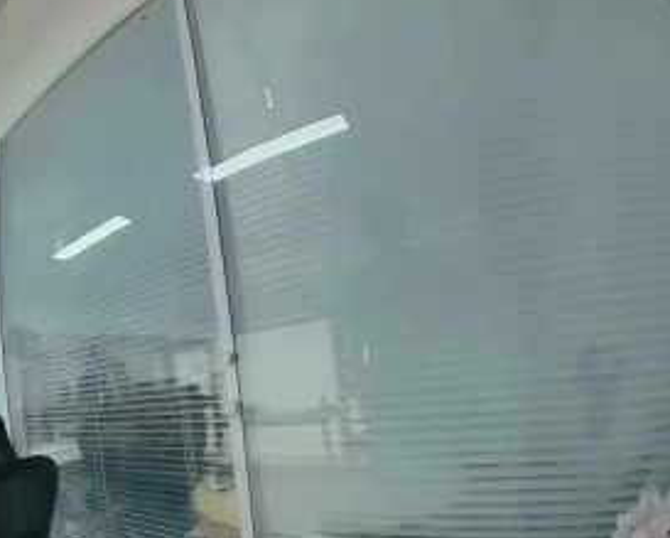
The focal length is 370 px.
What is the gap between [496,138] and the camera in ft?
2.230

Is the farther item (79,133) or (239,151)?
(79,133)

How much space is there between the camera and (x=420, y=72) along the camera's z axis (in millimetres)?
745

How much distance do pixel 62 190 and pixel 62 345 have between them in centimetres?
53.0

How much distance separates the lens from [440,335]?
0.639m

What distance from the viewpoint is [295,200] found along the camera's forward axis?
2.531 feet

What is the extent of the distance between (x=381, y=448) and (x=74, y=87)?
4.870 feet

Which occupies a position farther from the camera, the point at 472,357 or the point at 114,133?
the point at 114,133

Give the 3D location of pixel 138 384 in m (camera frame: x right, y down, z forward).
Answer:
(-0.483, 0.274, 0.802)

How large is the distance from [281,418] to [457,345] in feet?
1.152

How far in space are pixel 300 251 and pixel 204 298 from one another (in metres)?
0.240

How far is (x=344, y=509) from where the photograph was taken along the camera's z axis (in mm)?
608

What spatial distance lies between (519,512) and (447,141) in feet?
2.063

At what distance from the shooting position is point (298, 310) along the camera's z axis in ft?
2.370

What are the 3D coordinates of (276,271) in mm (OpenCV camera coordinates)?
(-115, 3, 753)

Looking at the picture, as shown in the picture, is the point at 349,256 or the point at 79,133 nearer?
the point at 349,256

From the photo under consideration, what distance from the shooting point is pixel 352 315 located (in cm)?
68.9

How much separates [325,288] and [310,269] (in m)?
0.049

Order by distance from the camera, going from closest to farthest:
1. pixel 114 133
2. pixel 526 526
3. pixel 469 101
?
pixel 526 526, pixel 469 101, pixel 114 133

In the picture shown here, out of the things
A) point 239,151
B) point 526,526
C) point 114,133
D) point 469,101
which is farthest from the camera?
point 114,133

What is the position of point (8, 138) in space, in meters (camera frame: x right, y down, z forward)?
(-1.338, -0.698, 1.262)

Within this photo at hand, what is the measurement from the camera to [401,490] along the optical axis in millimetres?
593

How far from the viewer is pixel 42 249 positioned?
103.2cm
